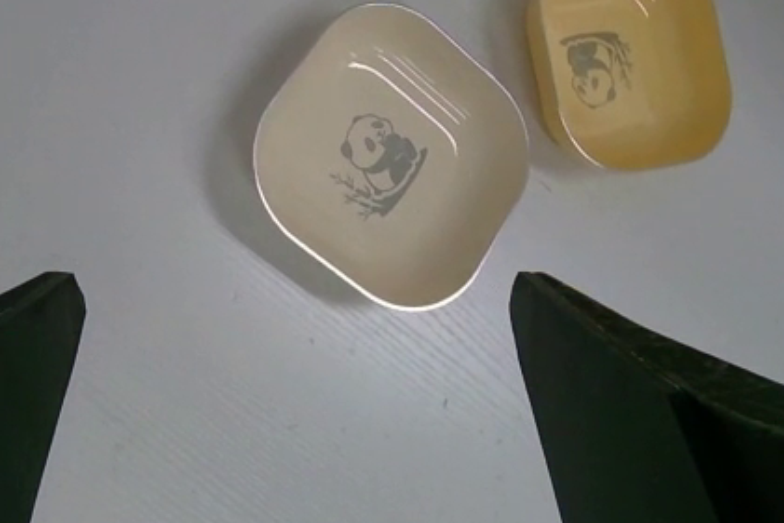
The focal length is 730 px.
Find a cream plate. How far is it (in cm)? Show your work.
Pixel: (388, 146)
Opposite edges: (291, 78), (497, 232)
Span in the image = √((497 − 291)² + (232 − 78)²) = 257 px
Real span ≈ 14.0 cm
Distance = focal length × real span ÷ span in the image = 730 × 14.0 ÷ 257 = 39.8 cm
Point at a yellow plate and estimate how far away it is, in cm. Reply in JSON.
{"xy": [628, 62], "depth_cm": 47.8}
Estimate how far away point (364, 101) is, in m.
0.403
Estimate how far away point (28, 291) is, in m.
0.132
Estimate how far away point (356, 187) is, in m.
0.399
